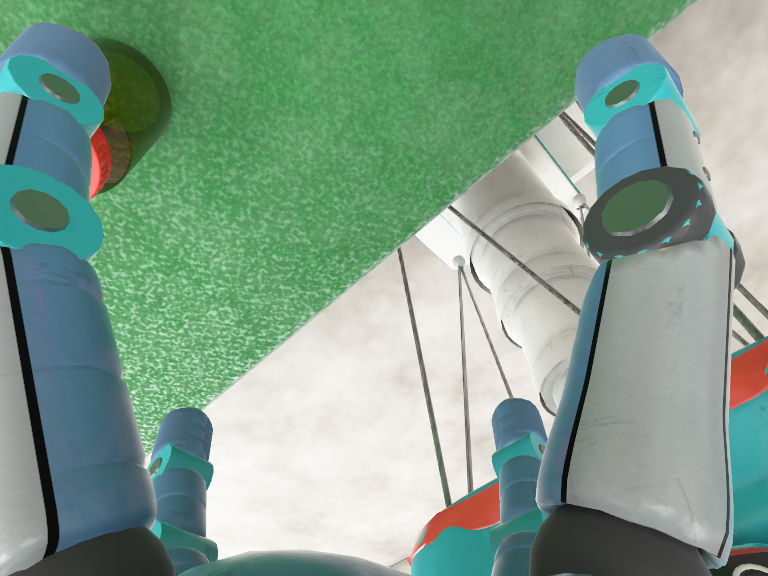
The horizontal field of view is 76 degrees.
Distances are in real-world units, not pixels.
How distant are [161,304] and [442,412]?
142.9 centimetres

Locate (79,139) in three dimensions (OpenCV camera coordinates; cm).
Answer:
(-4.4, -2.2, 7.2)

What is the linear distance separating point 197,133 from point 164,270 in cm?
13.8

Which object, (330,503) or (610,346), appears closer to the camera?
(610,346)

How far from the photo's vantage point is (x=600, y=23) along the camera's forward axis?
34.8cm

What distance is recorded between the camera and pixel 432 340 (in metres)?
1.550

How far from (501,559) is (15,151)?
0.112 meters

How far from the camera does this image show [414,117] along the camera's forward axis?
0.380 meters

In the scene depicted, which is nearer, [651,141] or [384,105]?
[651,141]

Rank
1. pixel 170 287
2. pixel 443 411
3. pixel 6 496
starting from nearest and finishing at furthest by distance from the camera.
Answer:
pixel 6 496
pixel 170 287
pixel 443 411

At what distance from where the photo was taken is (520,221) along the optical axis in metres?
0.689

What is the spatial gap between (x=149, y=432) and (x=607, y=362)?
24.92 inches

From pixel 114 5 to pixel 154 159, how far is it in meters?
0.106

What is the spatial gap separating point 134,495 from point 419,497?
7.331ft

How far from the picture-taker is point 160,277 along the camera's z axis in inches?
17.84

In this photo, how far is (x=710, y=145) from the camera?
1214 mm

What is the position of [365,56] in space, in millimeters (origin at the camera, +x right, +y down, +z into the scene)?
(-13, -166, 352)

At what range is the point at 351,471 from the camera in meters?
1.948

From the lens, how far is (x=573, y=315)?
540mm

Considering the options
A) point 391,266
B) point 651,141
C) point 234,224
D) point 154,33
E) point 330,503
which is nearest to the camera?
point 651,141

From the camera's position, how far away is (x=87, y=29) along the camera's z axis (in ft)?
1.085

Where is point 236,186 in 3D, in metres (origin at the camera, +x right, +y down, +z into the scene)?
(-0.122, -0.084, 0.405)

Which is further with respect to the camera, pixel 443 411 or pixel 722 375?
pixel 443 411
